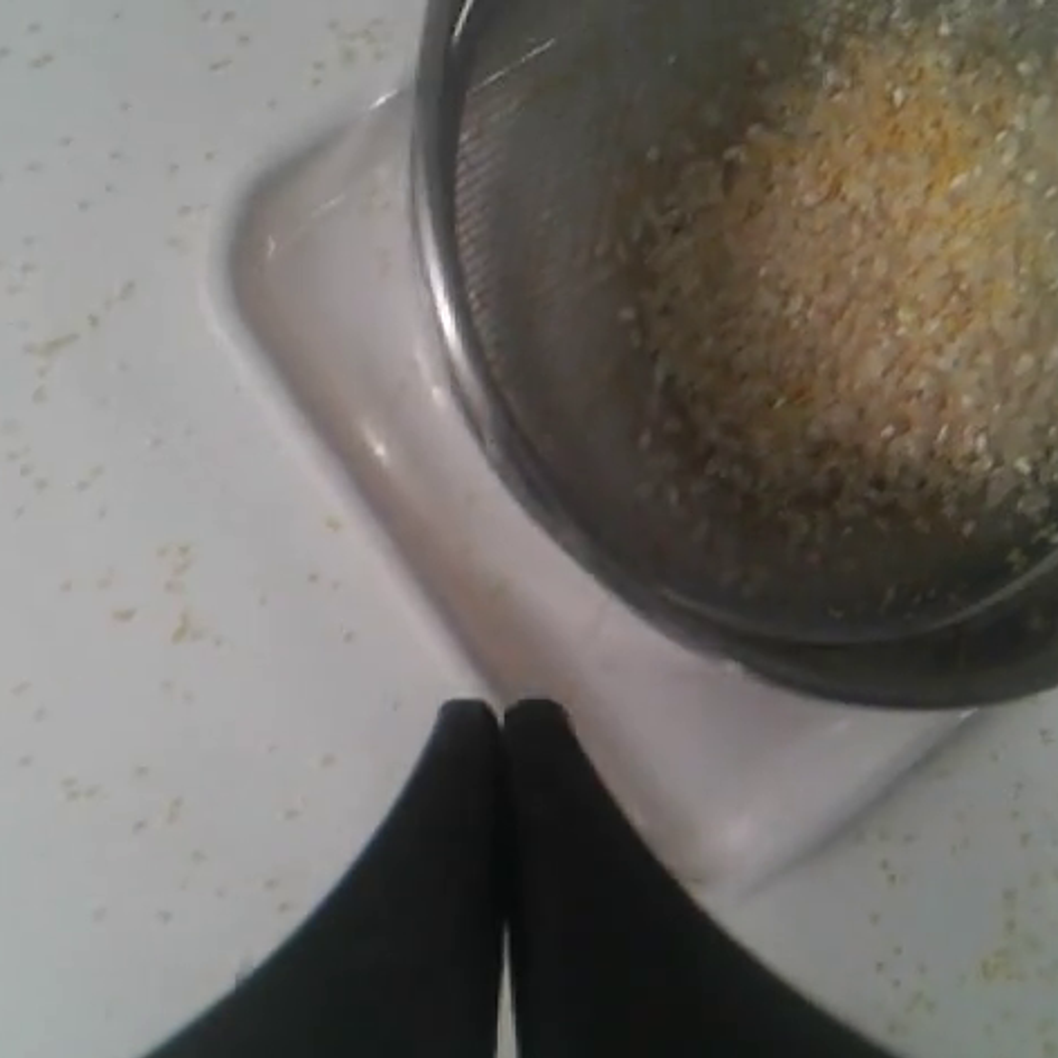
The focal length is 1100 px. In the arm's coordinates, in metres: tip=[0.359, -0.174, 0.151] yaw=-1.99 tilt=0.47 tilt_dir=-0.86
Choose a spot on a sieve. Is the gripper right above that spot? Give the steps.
Sieve: pixel (548, 99)
Spot straight below the gripper: (364, 661)
Gap right in the picture ≈ 0.037 m
Gap up in the picture ≈ 0.127 m
Picture right, in the arm's axes = (cos(yaw), sin(yaw)) = (cos(-1.99), sin(-1.99)) = (-0.407, -0.913)
Picture up, in the arm's axes = (-sin(yaw), cos(yaw)) = (0.913, -0.407)
Move = gap right × picture right + gap up × picture up = 0.037 × (-0.407, -0.913) + 0.127 × (0.913, -0.407) = (0.101, -0.085) m
Target = tip + move = (0.359, -0.174) + (0.101, -0.085) = (0.460, -0.259) m
Length of the move = √(0.101² + (-0.085)²) = 0.132 m
Lined up (within 0.02 m)? 0.132 ≥ 0.02, so no
